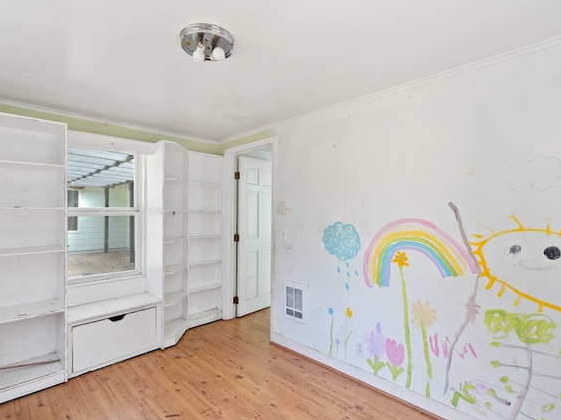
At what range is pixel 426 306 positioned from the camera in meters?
2.08

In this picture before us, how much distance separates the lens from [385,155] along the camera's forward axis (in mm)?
2314

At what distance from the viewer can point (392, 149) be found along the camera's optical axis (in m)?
2.28

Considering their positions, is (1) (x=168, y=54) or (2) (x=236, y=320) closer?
(1) (x=168, y=54)

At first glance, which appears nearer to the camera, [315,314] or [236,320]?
[315,314]

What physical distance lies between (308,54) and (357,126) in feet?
2.96

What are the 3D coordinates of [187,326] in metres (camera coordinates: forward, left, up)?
(3.43, 1.12, -1.41)

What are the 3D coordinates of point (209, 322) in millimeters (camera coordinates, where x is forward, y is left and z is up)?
(3675, 910, -1449)

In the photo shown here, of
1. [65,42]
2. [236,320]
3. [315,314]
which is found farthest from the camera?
[236,320]

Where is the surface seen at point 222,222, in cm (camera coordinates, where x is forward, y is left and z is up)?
(376, 75, -17)

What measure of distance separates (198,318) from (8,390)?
181 cm

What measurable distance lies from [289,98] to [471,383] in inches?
95.0

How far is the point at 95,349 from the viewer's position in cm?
250

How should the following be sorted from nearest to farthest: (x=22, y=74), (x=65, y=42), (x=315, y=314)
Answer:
(x=65, y=42), (x=22, y=74), (x=315, y=314)

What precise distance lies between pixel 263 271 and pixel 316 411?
7.23ft

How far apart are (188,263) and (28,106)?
214 centimetres

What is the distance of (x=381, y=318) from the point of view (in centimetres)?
230

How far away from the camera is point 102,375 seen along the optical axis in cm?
243

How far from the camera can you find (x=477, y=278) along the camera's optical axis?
187 cm

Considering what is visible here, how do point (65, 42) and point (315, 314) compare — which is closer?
point (65, 42)

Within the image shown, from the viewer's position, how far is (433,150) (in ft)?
6.81

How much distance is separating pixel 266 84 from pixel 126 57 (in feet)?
3.04

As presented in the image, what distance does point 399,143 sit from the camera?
2242mm
